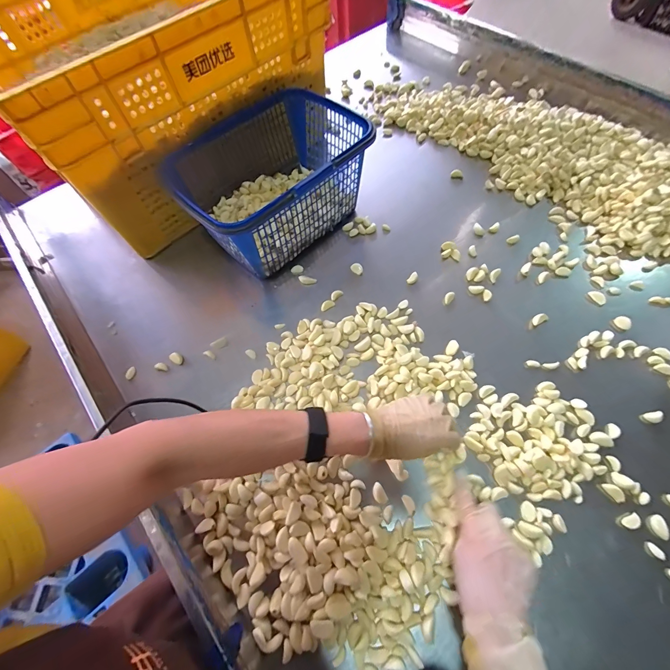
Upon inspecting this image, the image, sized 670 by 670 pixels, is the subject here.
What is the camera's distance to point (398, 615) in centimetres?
37.9

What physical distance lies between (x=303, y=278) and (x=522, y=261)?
412 millimetres

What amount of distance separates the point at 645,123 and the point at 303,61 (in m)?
0.77

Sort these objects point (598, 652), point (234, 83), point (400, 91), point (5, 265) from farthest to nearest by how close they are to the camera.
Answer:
point (5, 265) → point (400, 91) → point (234, 83) → point (598, 652)

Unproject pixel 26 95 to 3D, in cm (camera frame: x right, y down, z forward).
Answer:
(-36.9, -28.8, 38.9)

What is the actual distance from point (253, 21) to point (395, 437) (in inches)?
26.44

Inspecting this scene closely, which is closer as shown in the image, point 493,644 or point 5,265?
point 493,644

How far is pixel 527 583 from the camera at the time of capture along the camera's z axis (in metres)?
0.33

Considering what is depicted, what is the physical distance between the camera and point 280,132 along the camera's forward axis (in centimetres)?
66.9

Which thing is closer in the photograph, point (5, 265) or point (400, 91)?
point (400, 91)

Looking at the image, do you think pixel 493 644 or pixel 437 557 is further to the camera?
pixel 437 557

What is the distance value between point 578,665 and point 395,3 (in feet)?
4.88

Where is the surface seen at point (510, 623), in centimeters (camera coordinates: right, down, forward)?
(16.1, 26.5, 29.8)

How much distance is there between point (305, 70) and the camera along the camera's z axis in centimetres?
64.0

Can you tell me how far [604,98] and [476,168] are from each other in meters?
0.35

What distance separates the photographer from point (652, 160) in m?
0.64

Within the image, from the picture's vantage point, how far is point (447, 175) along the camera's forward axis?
28.61 inches

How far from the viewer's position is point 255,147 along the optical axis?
65.1 centimetres

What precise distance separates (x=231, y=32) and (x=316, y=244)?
349 millimetres

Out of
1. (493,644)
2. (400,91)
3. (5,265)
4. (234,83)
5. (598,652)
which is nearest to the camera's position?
(493,644)

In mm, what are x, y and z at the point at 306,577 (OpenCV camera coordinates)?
(-34, 292, 391)

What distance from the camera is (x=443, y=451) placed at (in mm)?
461

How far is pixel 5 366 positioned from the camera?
139.7cm
